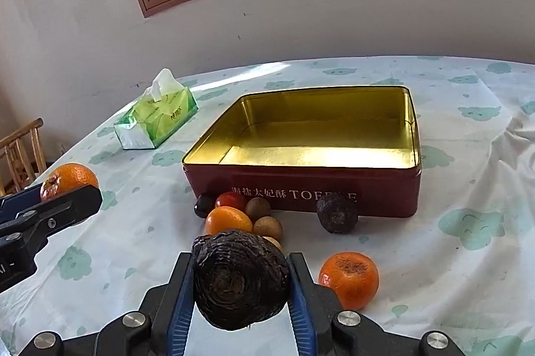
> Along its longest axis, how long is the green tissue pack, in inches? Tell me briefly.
close to 6.1 inches
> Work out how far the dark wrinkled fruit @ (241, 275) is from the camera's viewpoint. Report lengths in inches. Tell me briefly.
4.0 inches.
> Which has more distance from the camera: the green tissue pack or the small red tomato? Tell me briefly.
The green tissue pack, by depth.
